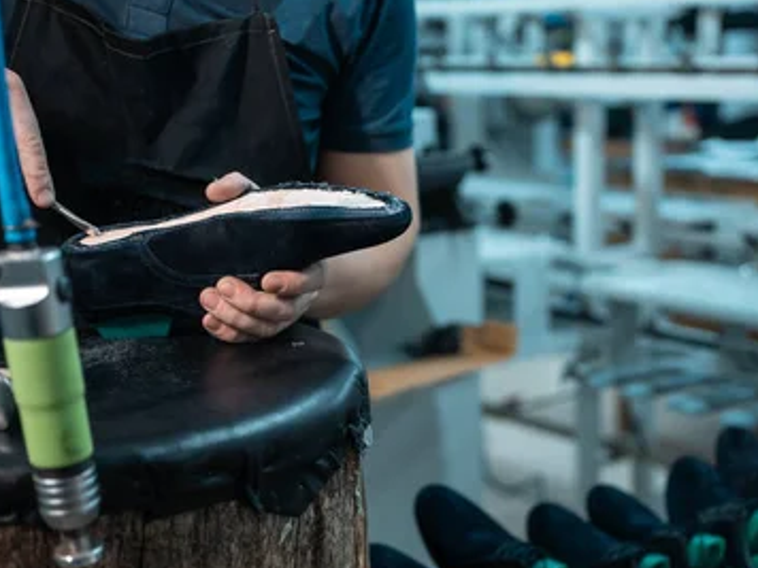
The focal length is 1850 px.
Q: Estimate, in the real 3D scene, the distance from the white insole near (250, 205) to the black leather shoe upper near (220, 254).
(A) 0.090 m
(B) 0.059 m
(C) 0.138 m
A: B
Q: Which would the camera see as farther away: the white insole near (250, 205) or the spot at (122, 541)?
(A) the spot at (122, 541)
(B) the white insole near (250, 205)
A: B
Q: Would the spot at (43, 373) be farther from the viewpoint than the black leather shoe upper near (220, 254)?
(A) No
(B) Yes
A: A
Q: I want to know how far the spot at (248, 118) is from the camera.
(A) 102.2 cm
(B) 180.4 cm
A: B
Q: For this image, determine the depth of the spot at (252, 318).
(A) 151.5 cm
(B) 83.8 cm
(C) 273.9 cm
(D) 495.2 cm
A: A
